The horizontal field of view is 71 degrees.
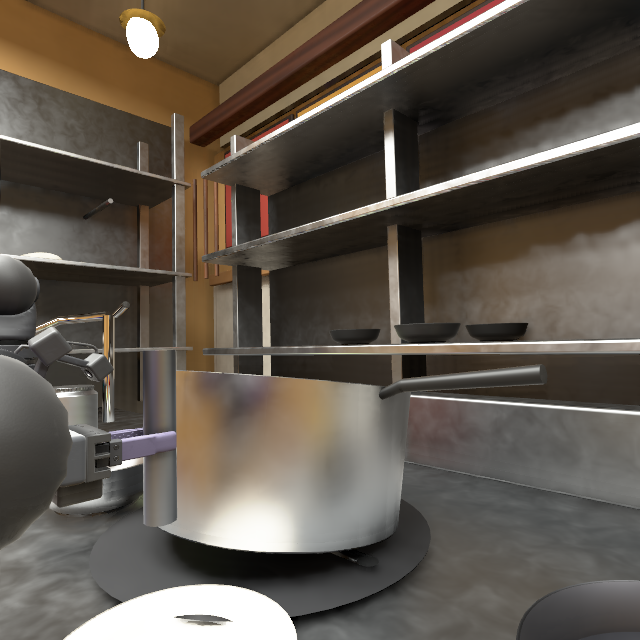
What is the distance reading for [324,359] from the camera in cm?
191.4

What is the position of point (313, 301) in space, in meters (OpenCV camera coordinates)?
(-0.029, -0.081, 1.970)

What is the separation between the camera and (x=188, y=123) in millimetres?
3227

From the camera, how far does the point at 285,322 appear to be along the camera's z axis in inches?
82.75

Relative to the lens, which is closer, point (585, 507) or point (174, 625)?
point (174, 625)

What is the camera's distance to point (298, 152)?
1721mm

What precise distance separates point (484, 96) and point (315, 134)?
0.558 m

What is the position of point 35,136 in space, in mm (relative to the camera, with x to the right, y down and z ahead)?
(-1553, -1002, 2453)

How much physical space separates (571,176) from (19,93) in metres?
2.738

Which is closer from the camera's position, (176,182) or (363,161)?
(363,161)

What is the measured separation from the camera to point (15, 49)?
2.496m

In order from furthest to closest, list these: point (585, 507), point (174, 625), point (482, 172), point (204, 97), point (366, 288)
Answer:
point (204, 97), point (366, 288), point (482, 172), point (585, 507), point (174, 625)

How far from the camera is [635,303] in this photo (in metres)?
1.132

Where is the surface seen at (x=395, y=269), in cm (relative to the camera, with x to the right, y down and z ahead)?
(23.4, -15.6, 139.2)

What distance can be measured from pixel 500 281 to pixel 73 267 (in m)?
1.848

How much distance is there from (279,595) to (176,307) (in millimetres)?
2025

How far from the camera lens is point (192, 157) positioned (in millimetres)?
3234

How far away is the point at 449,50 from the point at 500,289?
67.5 centimetres

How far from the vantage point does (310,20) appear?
104.85 inches

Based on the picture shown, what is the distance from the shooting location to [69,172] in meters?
2.237

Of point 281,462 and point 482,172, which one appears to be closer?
point 281,462

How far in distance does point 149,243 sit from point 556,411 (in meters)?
2.600

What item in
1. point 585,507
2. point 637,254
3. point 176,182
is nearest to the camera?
point 585,507
